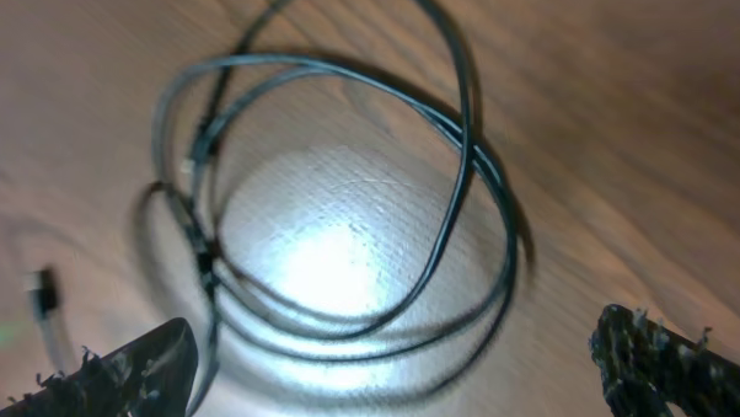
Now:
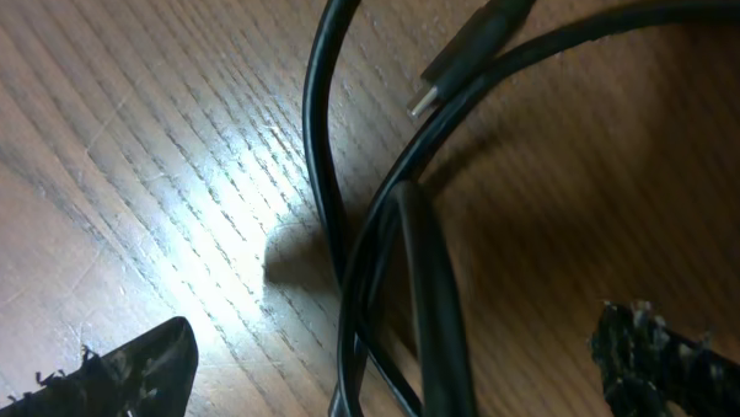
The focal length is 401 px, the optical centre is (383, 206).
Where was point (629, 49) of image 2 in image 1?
[250, 112]
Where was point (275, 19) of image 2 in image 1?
[136, 147]
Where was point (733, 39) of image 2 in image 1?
[281, 96]
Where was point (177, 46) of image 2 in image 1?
[108, 169]
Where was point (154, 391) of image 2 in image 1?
on the gripper
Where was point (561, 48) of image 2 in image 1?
[226, 121]
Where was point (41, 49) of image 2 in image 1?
[65, 188]
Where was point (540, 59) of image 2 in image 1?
[222, 128]
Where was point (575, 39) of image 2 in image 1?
[230, 116]
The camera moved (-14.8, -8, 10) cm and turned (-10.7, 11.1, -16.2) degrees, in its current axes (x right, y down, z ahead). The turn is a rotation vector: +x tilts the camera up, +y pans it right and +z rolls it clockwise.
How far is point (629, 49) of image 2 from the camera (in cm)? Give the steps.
In image 1: (250, 112)
Lens distortion: small
With the camera's turn undone = (250, 112) rotated by (10.7, -11.1, 16.2) degrees = (193, -35)
Shift in x = 193 - 629 = -436 px
Pixels from centre = 193 - 383 = -190 px
Depth = (focal length * move right - pixels from centre * move ahead) / shift = (401 * (-14.8) - (-190) * 10) / (-436) = (-5934.8 - (-1900)) / (-436) = -4034.8 / (-436) = 9.3 cm
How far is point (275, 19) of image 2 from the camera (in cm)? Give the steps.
In image 1: (136, 147)
Lens distortion: small
With the camera's turn undone = (136, 147) rotated by (10.7, -11.1, 16.2) degrees = (36, -45)
Shift in x = 36 - 275 = -239 px
Pixels from centre = 36 - 383 = -347 px
Depth = (focal length * move right - pixels from centre * move ahead) / shift = (401 * (-14.8) - (-347) * 10) / (-239) = (-5934.8 - (-3470)) / (-239) = -2464.8 / (-239) = 10.3 cm
